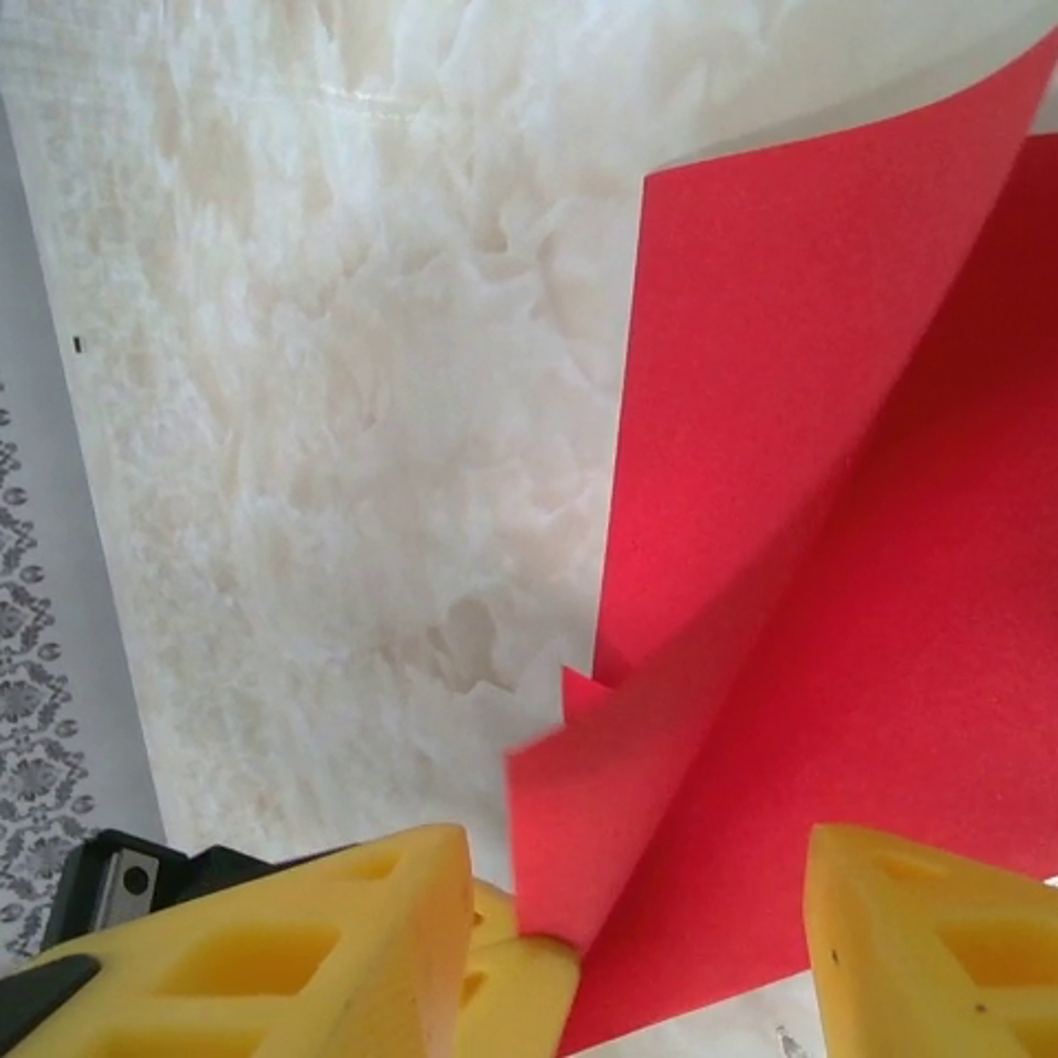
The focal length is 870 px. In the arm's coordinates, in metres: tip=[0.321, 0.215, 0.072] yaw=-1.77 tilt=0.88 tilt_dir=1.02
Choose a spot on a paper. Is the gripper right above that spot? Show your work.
Paper: pixel (922, 574)
Going straight down, the gripper lands at: (932, 721)
Offset right in the image ≈ -0.004 m
Offset up in the image ≈ 0.023 m
Image right, in the arm's axes = (cos(yaw), sin(yaw)) = (cos(-1.77), sin(-1.77)) = (-0.198, -0.980)
Image up, in the arm's axes = (-sin(yaw), cos(yaw)) = (0.980, -0.198)
Move = offset right × image right + offset up × image up = -0.004 × (-0.198, -0.980) + 0.023 × (0.980, -0.198) = (0.023, -0.001) m
New position = tip + move = (0.321, 0.215) + (0.023, -0.001) = (0.344, 0.214) m
Length of the move = √(0.023² + (-0.001)²) = 0.023 m
Lined up (within 0.02 m)? 0.023 ≥ 0.02, so no
